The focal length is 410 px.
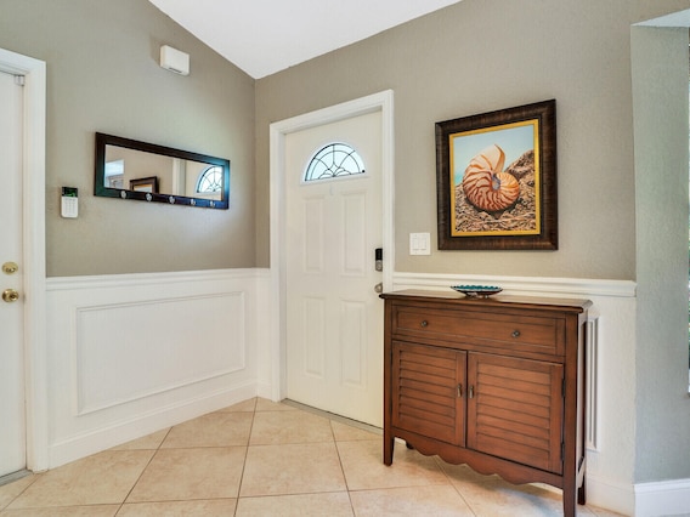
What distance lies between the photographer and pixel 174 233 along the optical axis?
102 inches

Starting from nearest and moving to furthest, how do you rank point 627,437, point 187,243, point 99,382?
point 627,437, point 99,382, point 187,243

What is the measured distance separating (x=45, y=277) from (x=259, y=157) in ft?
5.38

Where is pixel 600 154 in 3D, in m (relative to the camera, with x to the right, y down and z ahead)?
(1.12, -0.46, 1.83)

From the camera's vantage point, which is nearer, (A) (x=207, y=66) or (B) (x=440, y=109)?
(B) (x=440, y=109)

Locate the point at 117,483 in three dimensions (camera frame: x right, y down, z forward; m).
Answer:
(-1.11, 1.09, 1.93)

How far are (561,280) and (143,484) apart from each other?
2203 mm

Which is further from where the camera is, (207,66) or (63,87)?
(207,66)

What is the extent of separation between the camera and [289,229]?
3.02m

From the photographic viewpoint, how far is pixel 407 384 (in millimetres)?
2032

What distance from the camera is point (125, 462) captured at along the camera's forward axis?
6.97 ft

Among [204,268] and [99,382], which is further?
[204,268]

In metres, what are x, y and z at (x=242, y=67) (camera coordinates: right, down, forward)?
(-0.76, -1.42, 2.98)

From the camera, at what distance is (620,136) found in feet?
5.86

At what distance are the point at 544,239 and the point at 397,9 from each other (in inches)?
58.9

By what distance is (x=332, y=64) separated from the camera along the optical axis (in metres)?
2.68

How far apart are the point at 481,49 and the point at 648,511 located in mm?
2259

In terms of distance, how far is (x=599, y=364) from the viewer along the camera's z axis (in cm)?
185

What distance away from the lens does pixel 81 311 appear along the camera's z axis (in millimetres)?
2180

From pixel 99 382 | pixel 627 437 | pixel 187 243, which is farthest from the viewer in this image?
pixel 187 243

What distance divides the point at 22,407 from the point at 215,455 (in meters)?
1.01

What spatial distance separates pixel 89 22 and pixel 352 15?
4.83 ft

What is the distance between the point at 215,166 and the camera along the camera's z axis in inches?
112
